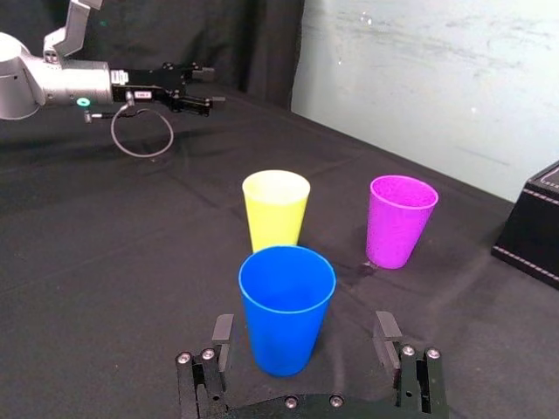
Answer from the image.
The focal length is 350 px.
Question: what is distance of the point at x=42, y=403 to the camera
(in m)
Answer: approximately 0.230 meters

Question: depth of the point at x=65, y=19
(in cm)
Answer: approximately 76.9 centimeters

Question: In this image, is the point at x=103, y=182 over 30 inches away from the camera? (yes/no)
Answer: no

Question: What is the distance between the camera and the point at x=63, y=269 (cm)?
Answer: approximately 33.6 centimeters

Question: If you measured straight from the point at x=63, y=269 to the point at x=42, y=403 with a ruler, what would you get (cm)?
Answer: approximately 14.0 centimeters

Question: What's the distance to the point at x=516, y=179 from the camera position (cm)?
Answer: approximately 70.3 centimeters

